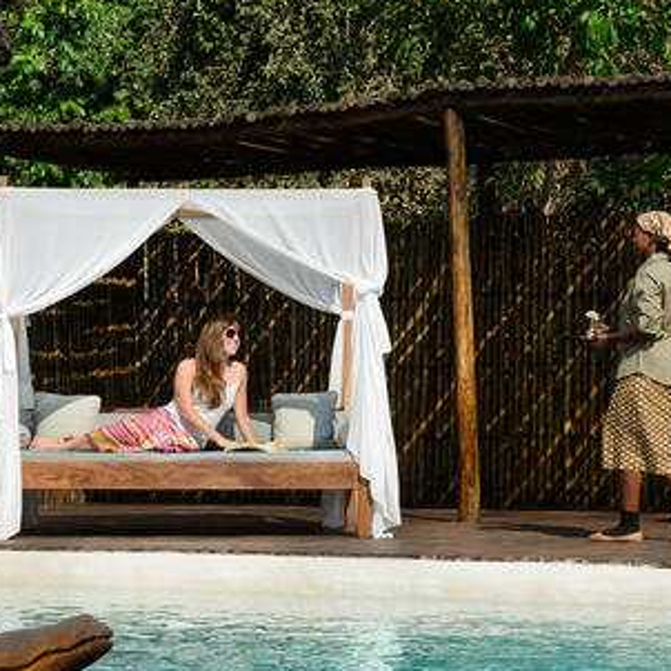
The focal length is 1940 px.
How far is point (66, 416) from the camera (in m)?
10.766
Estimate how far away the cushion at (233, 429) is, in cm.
1060.2
